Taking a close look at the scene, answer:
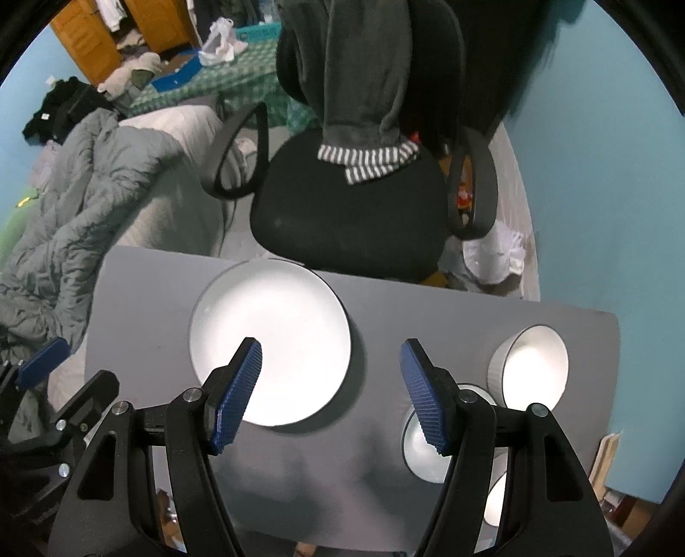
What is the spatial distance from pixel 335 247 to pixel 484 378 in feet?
1.308

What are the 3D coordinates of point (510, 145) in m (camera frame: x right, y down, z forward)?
(0.631, -0.465, 0.689)

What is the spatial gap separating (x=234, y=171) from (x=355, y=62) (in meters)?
0.813

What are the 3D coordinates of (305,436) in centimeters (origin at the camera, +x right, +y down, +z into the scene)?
(-3.1, 18.7, 27.0)

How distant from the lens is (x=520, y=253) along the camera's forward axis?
0.612 metres

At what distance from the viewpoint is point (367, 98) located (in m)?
0.535

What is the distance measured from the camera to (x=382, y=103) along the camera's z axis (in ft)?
1.765

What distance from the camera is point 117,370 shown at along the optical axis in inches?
11.75

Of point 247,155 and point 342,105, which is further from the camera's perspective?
point 247,155

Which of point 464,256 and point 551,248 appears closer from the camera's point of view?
point 551,248

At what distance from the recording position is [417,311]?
300 mm

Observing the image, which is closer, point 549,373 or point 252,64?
point 549,373

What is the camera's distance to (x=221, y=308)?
283 millimetres

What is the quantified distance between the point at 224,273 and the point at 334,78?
539 mm

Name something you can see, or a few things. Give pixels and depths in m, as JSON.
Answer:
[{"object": "bench", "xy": [428, 325], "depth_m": 0.295}, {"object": "smaller bowl", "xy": [421, 450], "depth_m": 0.241}]

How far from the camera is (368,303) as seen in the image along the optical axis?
30.7 cm

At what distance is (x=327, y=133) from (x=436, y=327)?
0.574 m

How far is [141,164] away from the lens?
0.616 m
